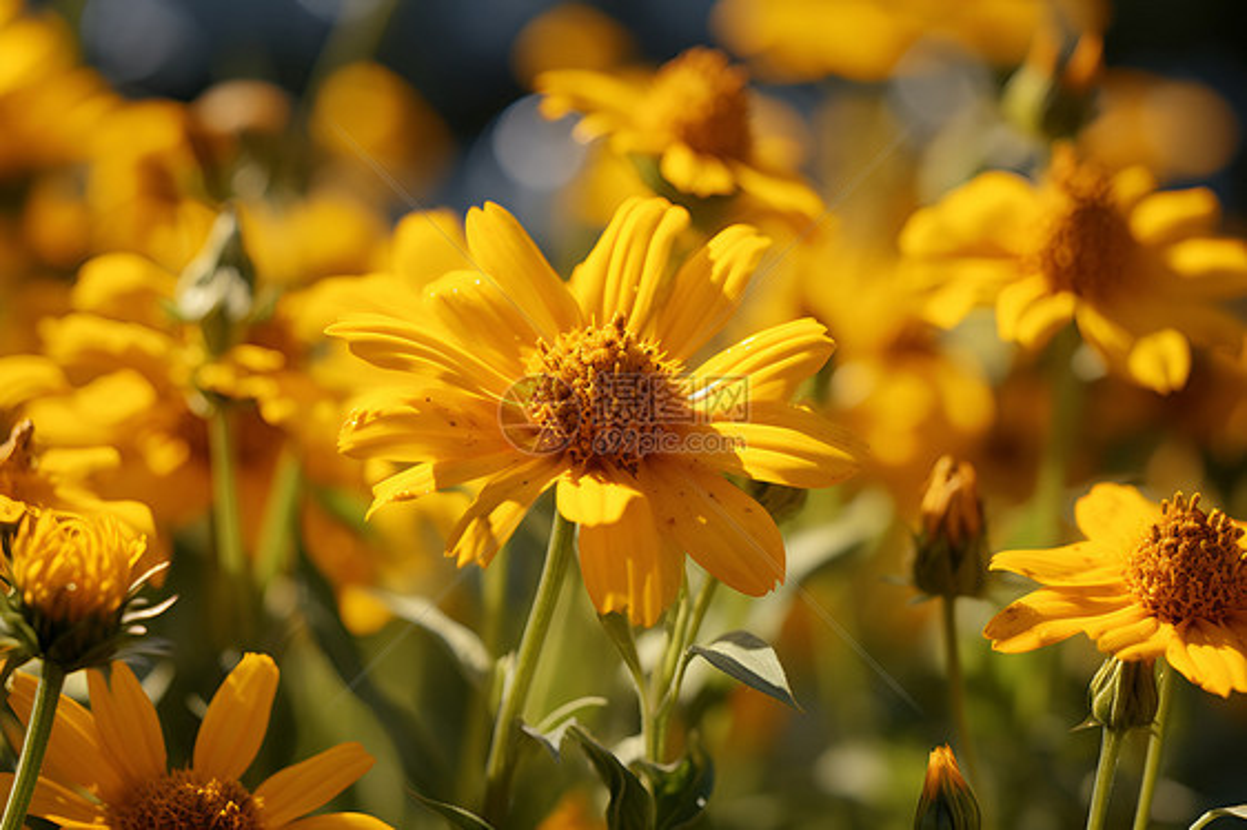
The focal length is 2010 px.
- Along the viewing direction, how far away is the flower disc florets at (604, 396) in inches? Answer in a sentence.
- The estimated depth of the flower disc florets at (604, 396) from the camera is 9.1 in.
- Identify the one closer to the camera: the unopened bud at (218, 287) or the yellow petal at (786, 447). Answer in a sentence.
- Between the yellow petal at (786, 447) and the unopened bud at (218, 287), the nearer to the camera turns out to be the yellow petal.
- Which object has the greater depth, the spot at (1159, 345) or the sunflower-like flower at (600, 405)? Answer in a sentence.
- Depth comparison of the spot at (1159, 345) and the sunflower-like flower at (600, 405): the farther is the spot at (1159, 345).
